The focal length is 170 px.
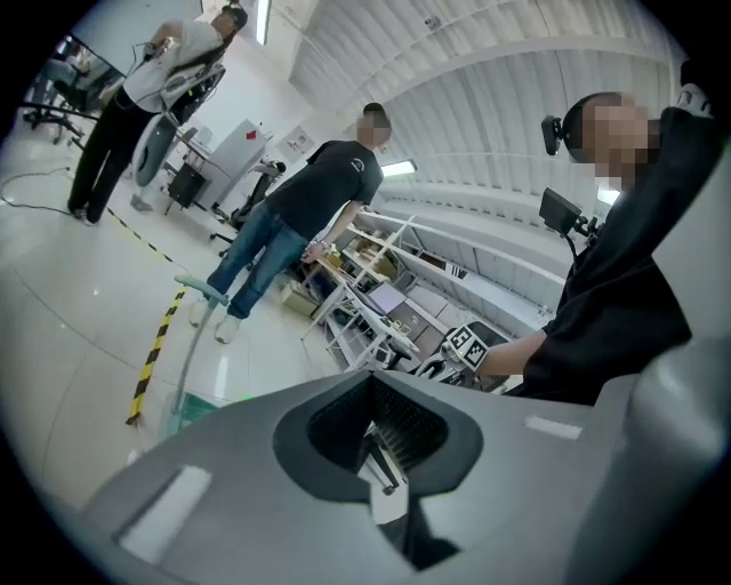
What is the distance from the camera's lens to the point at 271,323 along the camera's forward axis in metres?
1.485

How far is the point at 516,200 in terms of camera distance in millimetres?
1534

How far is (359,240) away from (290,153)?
2175mm

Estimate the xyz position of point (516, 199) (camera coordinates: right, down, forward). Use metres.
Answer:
(1.761, -1.057, 1.537)

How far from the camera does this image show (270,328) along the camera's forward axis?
4.637 ft

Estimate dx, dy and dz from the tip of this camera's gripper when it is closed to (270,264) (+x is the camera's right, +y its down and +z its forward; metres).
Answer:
(-0.565, -0.187, 0.783)

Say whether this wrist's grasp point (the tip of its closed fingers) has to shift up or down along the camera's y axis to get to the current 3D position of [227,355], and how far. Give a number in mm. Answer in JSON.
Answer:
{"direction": "down", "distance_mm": 360}

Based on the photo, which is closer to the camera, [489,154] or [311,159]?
[311,159]

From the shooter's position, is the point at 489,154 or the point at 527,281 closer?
the point at 527,281

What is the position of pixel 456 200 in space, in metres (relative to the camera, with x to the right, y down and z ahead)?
(1.514, -1.516, 2.609)

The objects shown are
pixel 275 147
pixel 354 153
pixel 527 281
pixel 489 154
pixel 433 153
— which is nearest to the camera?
pixel 354 153

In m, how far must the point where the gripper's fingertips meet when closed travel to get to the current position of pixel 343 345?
1.900

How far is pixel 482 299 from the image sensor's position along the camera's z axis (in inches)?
53.38

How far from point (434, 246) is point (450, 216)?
87.6 cm

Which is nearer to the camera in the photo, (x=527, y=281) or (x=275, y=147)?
(x=527, y=281)

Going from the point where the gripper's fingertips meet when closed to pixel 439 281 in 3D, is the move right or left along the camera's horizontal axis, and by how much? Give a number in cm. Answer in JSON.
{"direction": "right", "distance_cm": 82.9}

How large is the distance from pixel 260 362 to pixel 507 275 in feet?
7.549

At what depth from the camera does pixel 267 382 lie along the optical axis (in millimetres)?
930

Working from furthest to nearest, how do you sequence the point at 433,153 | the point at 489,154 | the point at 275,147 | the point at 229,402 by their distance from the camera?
1. the point at 275,147
2. the point at 433,153
3. the point at 489,154
4. the point at 229,402

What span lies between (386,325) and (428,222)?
8.494 ft

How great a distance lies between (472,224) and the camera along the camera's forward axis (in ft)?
7.640

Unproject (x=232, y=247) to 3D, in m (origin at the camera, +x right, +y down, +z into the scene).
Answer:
(-0.818, -0.245, 0.864)

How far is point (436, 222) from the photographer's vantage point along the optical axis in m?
2.841

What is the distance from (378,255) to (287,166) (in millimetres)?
2523

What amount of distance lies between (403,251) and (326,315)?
1337 mm

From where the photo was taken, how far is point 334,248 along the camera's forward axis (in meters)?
2.404

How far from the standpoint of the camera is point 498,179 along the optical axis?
1.677m
